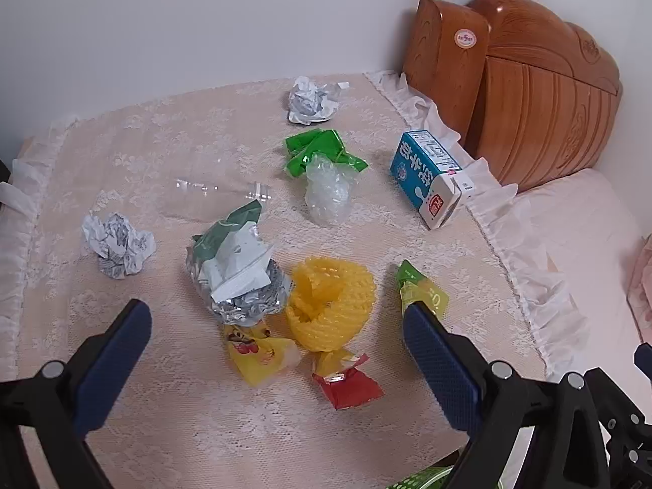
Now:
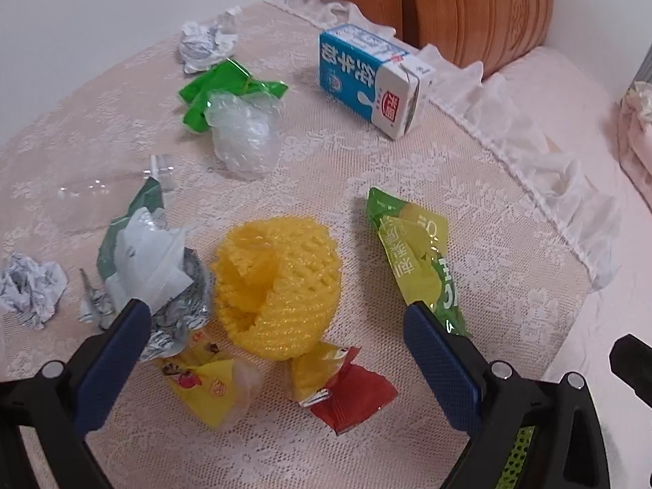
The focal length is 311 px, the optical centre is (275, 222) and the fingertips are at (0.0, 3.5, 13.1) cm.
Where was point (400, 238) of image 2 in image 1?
[413, 299]
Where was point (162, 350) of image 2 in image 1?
[239, 320]
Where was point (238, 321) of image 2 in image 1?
[299, 317]
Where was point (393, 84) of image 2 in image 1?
[443, 191]
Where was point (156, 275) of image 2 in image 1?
[248, 270]
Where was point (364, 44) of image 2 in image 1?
[432, 153]
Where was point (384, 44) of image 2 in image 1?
[447, 157]
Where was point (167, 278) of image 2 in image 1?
[255, 274]
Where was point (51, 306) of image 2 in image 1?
[139, 265]
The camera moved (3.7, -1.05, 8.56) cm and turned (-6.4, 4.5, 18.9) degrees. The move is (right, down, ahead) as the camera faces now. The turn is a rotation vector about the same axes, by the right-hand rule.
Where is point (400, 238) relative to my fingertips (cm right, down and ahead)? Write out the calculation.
Match in image 1: (413, 299)
Lens distortion: too large to triangulate
Depth by eye: about 17.8 cm
Right of the camera: about 7.6 cm
Down from the camera: about 1.0 cm
Offset = (right, down, depth) - fingertips = (7.6, 1.0, 17.8) - (0.0, 3.5, 13.1) = (7.6, -2.5, 4.7) cm
Is that point where the fingertips would close? no
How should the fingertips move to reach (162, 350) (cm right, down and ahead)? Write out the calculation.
Match in image 1: (239, 320)
Lens distortion: too large to triangulate
Depth by eye: about 15.1 cm
Right of the camera: about -6.1 cm
Down from the camera: about 7.0 cm
Offset = (right, down, depth) - fingertips = (-6.1, 7.0, 15.1) - (0.0, 3.5, 13.1) = (-6.1, 3.5, 2.0) cm
Is that point where the fingertips would close? no
